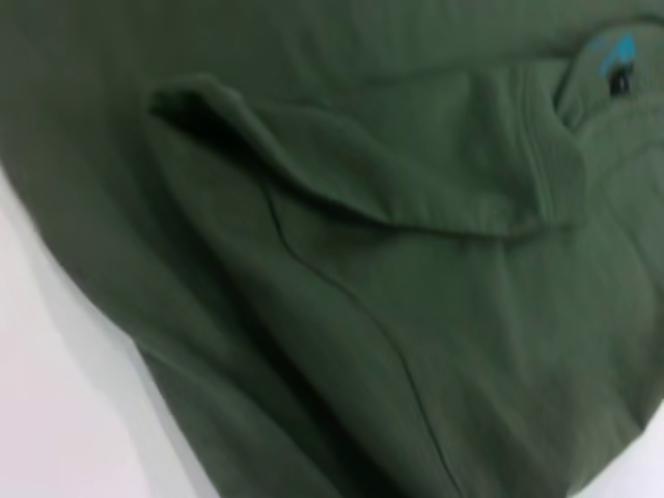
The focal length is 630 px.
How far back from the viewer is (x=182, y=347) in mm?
205

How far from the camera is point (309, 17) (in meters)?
0.275

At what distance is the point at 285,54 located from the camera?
10.50 inches

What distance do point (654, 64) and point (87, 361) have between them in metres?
0.350

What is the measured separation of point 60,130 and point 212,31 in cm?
7.5

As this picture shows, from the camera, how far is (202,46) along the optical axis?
0.250 metres

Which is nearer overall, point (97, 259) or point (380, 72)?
point (97, 259)

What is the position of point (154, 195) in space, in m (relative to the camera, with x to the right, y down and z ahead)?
(-0.059, -0.020, 0.219)

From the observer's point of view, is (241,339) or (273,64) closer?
(241,339)

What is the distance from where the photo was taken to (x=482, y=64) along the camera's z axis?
313mm

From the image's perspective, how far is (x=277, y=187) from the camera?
244 mm

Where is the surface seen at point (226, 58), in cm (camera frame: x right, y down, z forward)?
(-3.9, -7.8, 25.4)

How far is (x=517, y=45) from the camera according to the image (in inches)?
12.95

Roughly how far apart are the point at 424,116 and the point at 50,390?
19.3cm

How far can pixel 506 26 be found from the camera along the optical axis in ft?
1.083

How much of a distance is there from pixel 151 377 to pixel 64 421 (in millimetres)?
28

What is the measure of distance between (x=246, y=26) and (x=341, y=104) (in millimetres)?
51

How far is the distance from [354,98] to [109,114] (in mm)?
107

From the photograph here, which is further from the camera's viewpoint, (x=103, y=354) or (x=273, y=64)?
(x=273, y=64)

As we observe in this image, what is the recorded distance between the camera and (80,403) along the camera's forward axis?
0.192m

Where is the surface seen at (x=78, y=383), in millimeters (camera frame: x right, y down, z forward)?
(-75, 40, 194)
